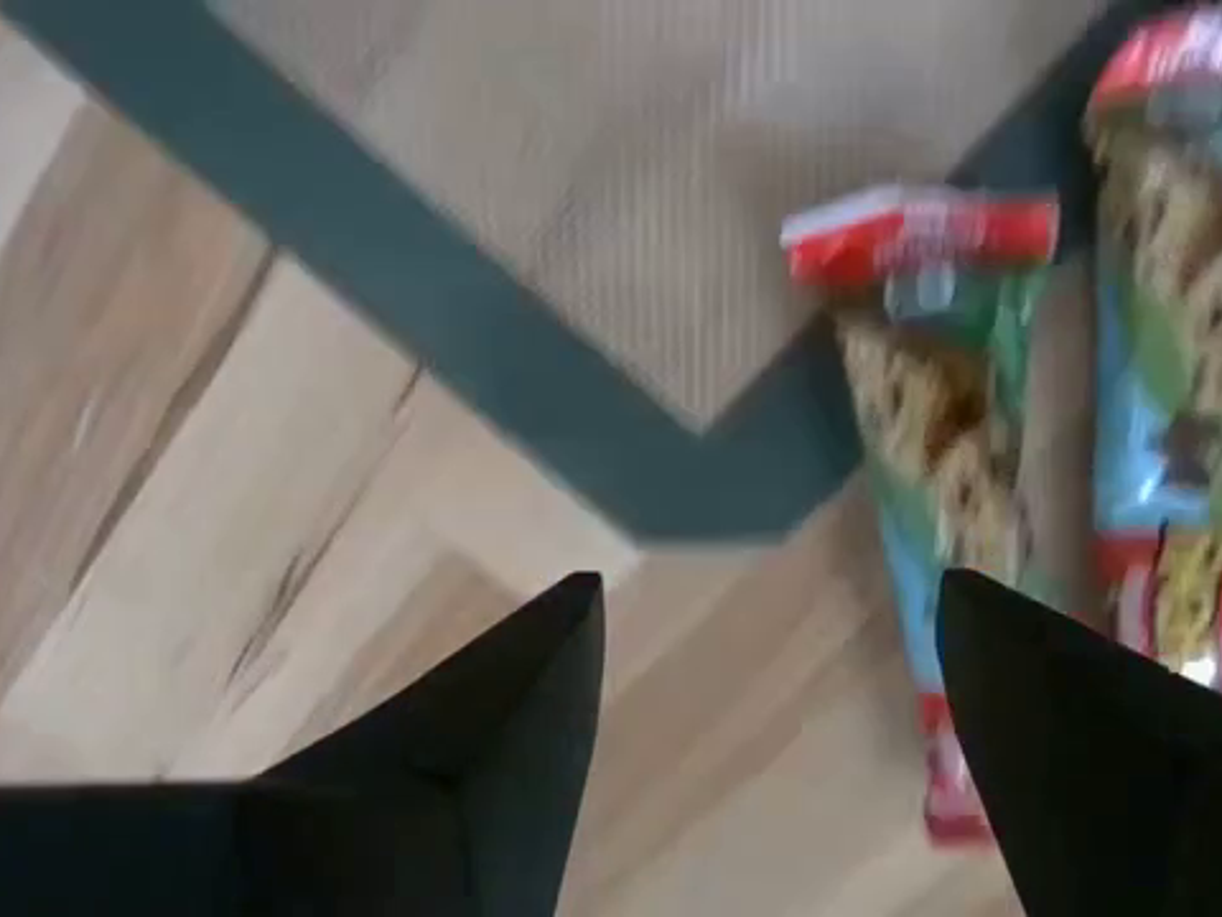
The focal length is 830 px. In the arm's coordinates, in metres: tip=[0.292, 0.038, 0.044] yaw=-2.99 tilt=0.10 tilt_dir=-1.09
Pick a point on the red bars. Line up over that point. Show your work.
Red bars: at (961, 436)
Going straight down, the gripper lands at: (754, 480)
Gap right in the image ≈ 0.034 m
Gap up in the image ≈ 0.013 m
Image right, in the arm's axes = (cos(yaw), sin(yaw)) = (cos(-2.99), sin(-2.99)) = (-0.989, -0.151)
Image up, in the arm's axes = (-sin(yaw), cos(yaw)) = (0.151, -0.989)
Move = gap right * image right + gap up * image up = 0.034 * (-0.989, -0.151) + 0.013 * (0.151, -0.989) = (-0.032, -0.018) m
Target = tip + move = (0.292, 0.038) + (-0.032, -0.018) = (0.260, 0.020) m
Length of the move = sqrt((-0.032)^2 + (-0.018)^2) = 0.037 m
Lined up to begin with (within 0.02 m)? 0.037 >= 0.02, so no
